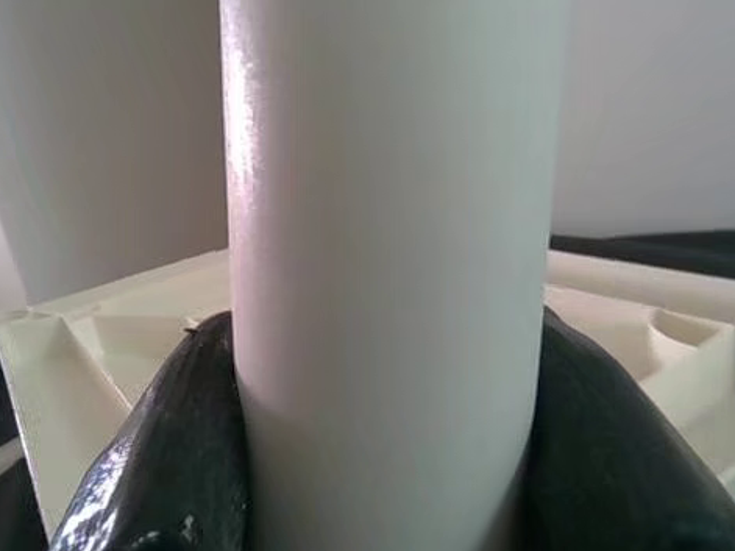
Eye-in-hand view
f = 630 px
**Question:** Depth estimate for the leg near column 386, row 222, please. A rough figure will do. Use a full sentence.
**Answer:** From where the picture was taken, the leg near column 386, row 222 is about 6 cm away.

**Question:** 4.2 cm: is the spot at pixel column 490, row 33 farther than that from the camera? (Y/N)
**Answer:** Y

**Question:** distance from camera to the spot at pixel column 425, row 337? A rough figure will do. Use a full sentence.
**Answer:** Relative to the camera, the spot at pixel column 425, row 337 sits at a depth of 6 cm.

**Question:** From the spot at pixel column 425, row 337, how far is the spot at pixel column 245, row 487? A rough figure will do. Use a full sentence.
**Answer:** Going straight from the spot at pixel column 425, row 337 to the spot at pixel column 245, row 487 covers 3 cm.

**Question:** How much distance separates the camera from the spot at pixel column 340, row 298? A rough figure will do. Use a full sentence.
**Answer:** The spot at pixel column 340, row 298 lies at roughly 6 cm from the camera.

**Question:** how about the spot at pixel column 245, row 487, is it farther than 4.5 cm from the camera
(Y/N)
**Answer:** Y

